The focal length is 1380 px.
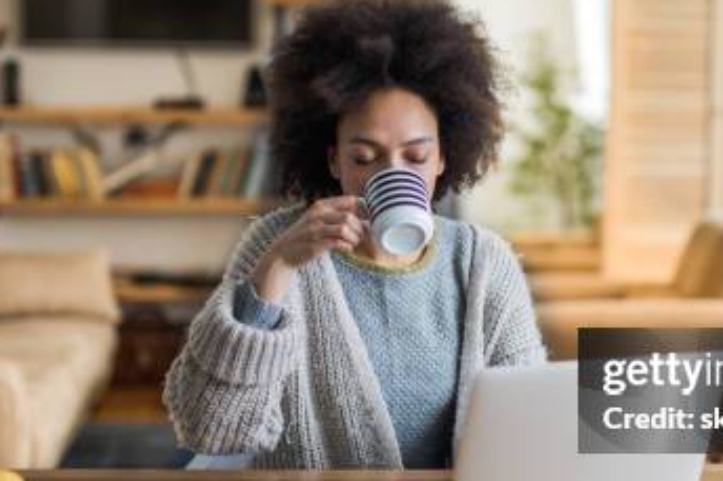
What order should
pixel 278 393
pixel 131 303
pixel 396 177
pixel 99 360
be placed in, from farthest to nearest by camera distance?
pixel 131 303 → pixel 99 360 → pixel 278 393 → pixel 396 177

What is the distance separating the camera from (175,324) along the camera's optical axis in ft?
18.6

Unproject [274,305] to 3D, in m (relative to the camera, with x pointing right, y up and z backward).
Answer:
(-0.11, -0.08, -1.79)

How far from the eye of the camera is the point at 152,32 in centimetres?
592

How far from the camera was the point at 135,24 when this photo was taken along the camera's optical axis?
233 inches

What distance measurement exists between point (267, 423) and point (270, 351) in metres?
0.13

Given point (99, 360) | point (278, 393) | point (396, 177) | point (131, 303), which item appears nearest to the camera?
point (396, 177)

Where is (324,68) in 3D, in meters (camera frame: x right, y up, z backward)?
(-0.06, 0.26, -2.13)

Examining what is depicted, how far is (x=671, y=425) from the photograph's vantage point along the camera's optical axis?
1.41 m

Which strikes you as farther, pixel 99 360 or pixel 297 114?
pixel 99 360

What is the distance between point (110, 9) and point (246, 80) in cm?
64

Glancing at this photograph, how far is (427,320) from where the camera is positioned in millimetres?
2058

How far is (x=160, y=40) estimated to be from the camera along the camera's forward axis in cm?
592

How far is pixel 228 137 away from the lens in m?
6.03

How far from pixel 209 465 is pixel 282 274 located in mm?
342

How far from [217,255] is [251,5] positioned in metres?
1.10

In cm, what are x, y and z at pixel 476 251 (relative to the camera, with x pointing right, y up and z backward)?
(18, -2, -213)

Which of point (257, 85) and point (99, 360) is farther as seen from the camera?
point (257, 85)

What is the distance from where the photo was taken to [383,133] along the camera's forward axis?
2.03 metres

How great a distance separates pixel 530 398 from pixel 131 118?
15.1 ft

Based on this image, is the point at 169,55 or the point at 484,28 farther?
the point at 169,55

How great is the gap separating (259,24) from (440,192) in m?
3.78

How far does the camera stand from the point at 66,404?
4052mm
